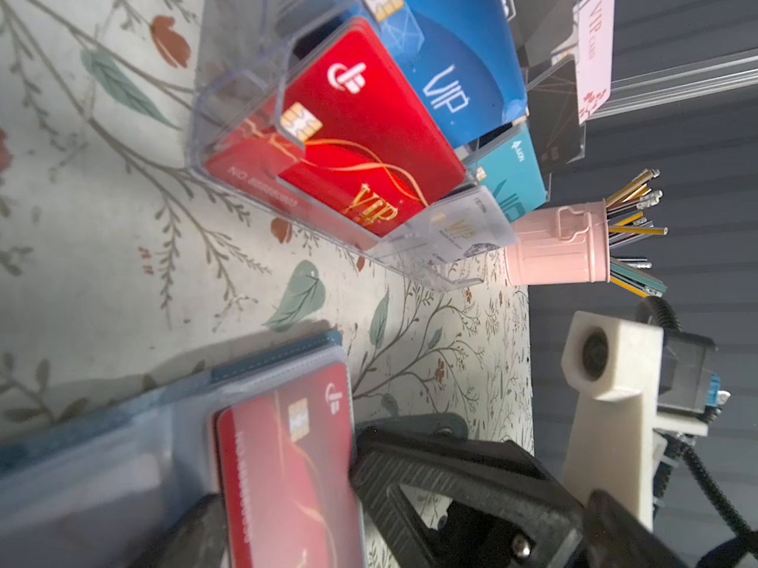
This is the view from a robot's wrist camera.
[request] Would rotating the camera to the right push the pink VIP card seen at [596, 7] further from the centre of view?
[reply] no
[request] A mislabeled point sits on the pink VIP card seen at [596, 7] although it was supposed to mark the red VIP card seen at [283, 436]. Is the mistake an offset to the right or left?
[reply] right
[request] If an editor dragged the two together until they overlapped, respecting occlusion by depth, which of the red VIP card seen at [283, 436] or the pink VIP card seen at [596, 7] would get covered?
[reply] the pink VIP card
